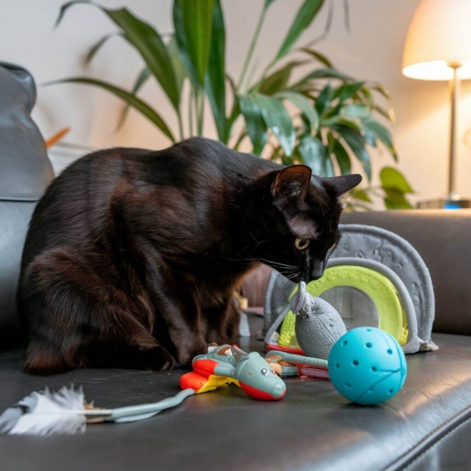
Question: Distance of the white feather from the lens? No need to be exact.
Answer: Looks like 69 centimetres.

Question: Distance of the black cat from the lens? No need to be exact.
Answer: Looks like 95 centimetres.

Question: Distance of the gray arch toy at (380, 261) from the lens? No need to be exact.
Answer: Looks like 106 centimetres.

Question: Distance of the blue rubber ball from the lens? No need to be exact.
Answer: Looks like 74 centimetres.

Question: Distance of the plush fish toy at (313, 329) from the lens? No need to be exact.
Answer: Looks like 89 centimetres.

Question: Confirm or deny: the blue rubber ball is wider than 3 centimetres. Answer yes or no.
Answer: yes

